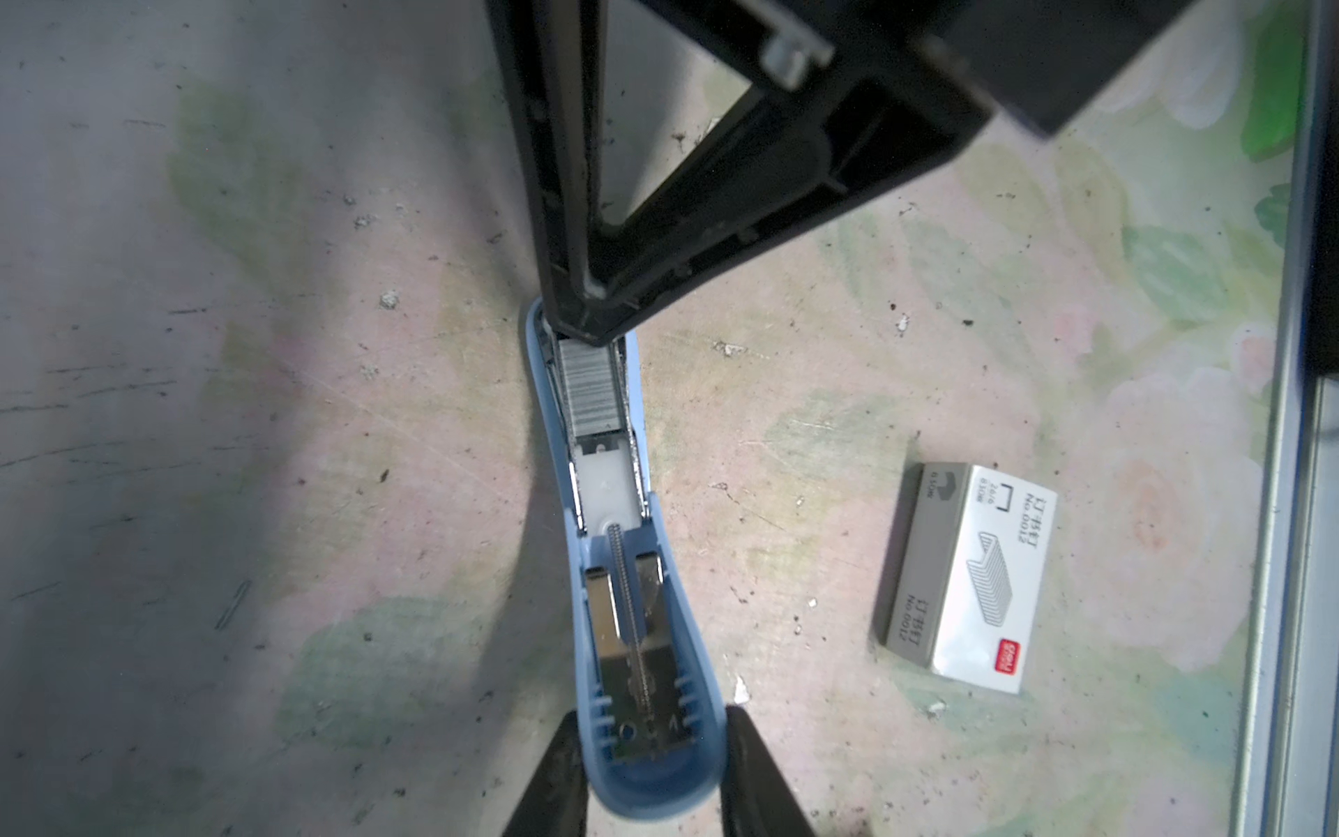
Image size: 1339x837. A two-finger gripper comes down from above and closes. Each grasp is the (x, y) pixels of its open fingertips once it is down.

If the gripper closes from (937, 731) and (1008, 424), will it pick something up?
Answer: Yes

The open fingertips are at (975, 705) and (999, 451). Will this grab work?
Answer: Yes

